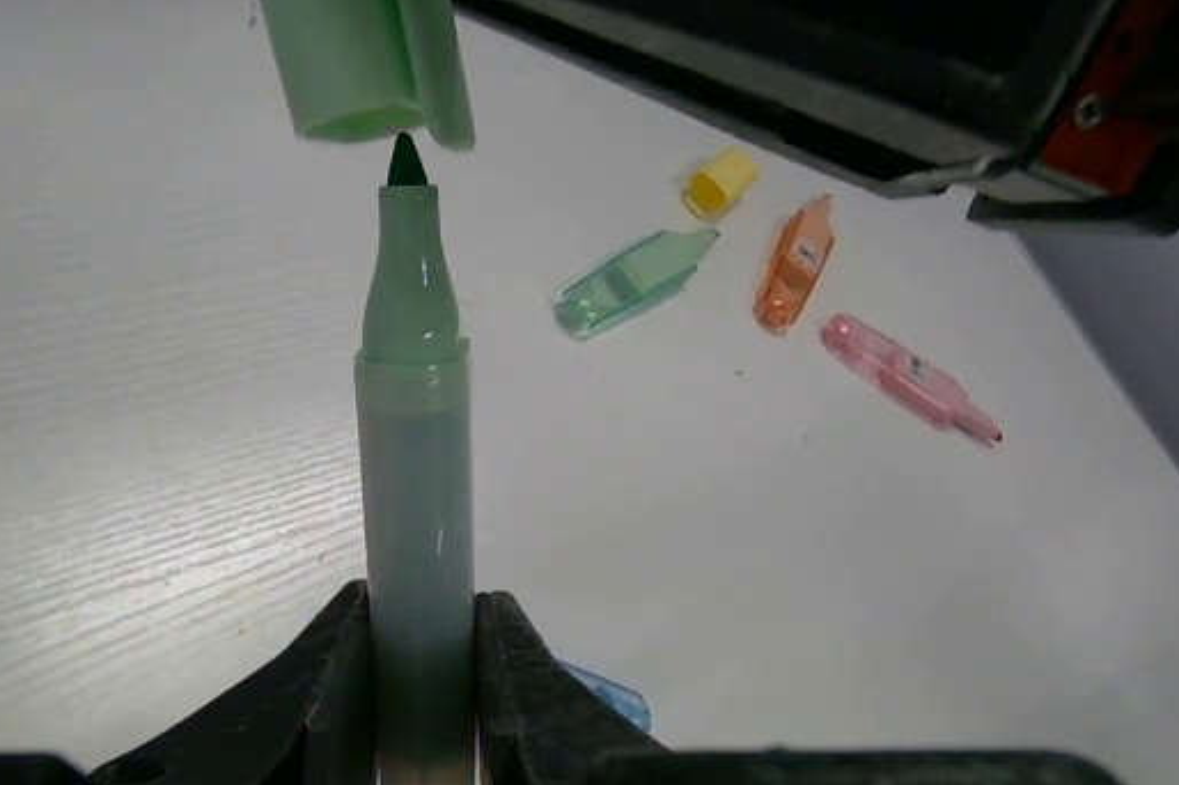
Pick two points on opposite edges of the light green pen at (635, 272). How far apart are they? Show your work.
Actual size ≈ 2.8 cm
Edge pixels: (623, 251), (654, 305)
Apparent size = √((654 − 623)² + (305 − 251)²) = 62 px
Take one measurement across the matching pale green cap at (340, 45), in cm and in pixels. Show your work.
Actual size ≈ 2.0 cm
Edge pixels: (271, 45), (457, 45)
Apparent size = 457 − 271 = 186 px
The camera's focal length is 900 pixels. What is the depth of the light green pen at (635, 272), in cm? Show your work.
Depth = focal length × actual size / apparent size = 900 × 2.8 / 62 = 40.6 cm
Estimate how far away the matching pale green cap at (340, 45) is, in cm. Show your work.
Depth = focal length × actual size / apparent size = 900 × 2.0 / 186 = 9.7 cm
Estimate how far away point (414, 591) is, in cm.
11.6
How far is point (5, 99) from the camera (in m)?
0.32
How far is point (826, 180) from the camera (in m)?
0.52
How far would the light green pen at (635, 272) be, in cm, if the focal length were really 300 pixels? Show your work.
Depth = focal length × actual size / apparent size = 300 × 2.8 / 62 = 13.5 cm
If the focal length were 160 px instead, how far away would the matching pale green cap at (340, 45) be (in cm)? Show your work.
Depth = focal length × actual size / apparent size = 160 × 2.0 / 186 = 1.7 cm
